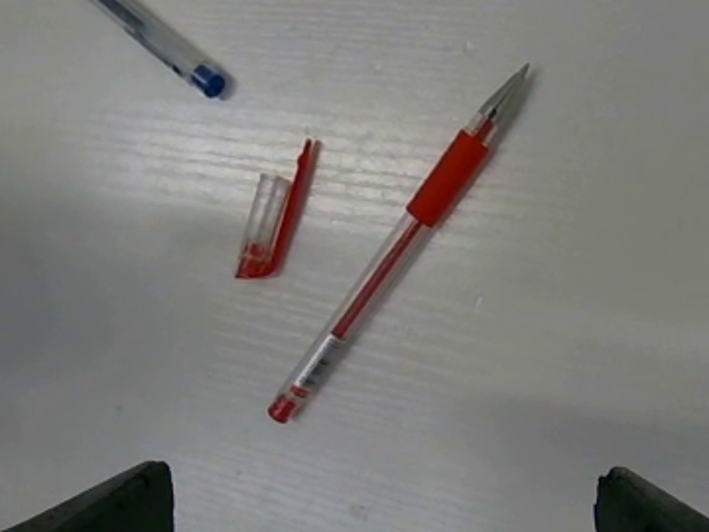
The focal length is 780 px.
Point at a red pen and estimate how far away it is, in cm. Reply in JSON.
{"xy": [465, 156], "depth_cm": 22.7}
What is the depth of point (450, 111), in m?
0.23
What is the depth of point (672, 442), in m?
0.23
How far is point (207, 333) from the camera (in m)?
0.27
